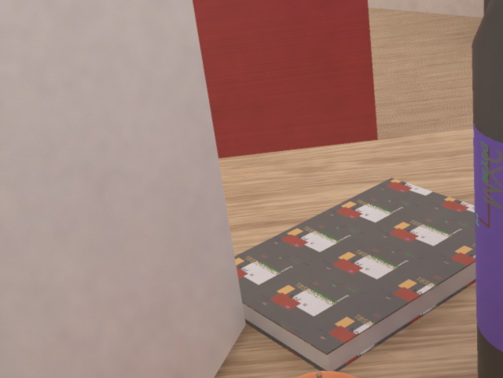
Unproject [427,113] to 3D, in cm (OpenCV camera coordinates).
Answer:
(55.0, -23.5, 248.6)

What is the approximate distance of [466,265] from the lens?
504 millimetres

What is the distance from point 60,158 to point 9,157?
31mm

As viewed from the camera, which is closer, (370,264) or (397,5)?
(370,264)

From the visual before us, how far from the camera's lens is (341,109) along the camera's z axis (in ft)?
6.34

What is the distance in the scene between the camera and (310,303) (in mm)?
489

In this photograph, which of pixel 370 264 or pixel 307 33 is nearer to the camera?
pixel 370 264

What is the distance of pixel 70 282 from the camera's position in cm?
32.1

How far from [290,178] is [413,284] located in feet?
0.75

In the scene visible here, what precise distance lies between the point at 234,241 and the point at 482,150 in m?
0.28

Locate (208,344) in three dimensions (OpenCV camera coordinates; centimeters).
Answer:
(-2.4, 8.8, 44.9)

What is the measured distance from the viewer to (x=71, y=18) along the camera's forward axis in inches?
12.44

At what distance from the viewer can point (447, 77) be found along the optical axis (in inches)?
109.15

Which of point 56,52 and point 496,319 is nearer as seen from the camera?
point 56,52

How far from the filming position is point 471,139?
724 millimetres

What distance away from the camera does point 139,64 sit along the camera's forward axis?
367 millimetres

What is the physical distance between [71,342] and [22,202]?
0.218ft

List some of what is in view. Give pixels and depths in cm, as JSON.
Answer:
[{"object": "book", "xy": [358, 272], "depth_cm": 51.5}]
